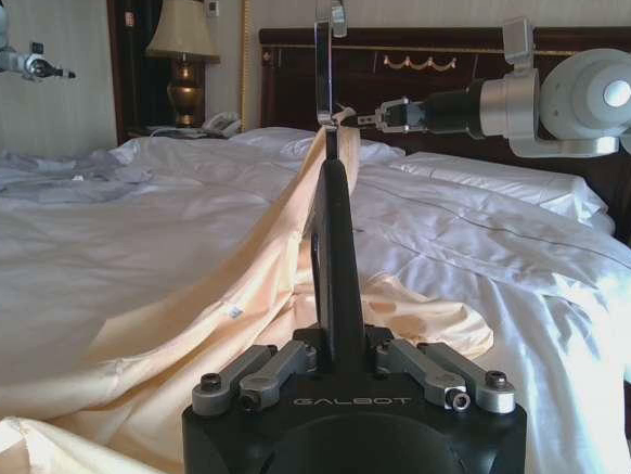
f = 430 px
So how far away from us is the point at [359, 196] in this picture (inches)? 44.4
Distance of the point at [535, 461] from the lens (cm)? 44.1
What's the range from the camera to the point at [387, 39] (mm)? 1977
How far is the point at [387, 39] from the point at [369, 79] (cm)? 19.7
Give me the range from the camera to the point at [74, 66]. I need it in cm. 327.7
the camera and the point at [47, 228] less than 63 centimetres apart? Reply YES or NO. NO.
